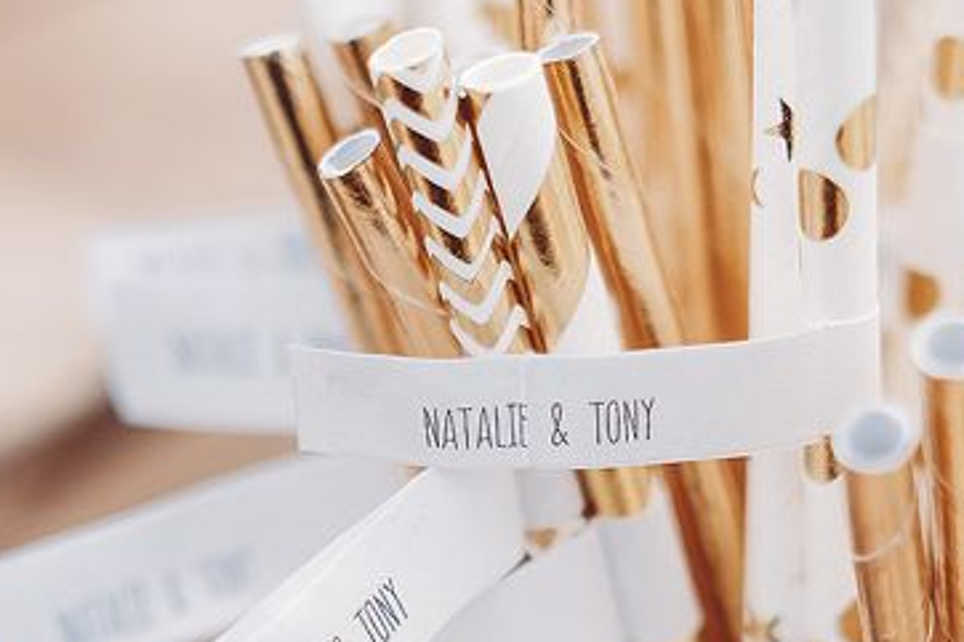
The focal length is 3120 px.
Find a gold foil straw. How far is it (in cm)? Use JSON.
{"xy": [608, 494], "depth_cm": 25.4}
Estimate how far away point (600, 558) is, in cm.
25.8
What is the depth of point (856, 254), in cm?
23.9
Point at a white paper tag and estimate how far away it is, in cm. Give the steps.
Pixel: (587, 403)
Opposite edges: (299, 419), (874, 387)
Size in the image = √((874 - 299)² + (419 - 387)²) = 576 px
Actual size ≈ 4.4 cm
Depth = focal length · actual size / size in the image = 3120 · 4.4 / 576 = 23.8 cm
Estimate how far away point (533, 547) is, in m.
0.257
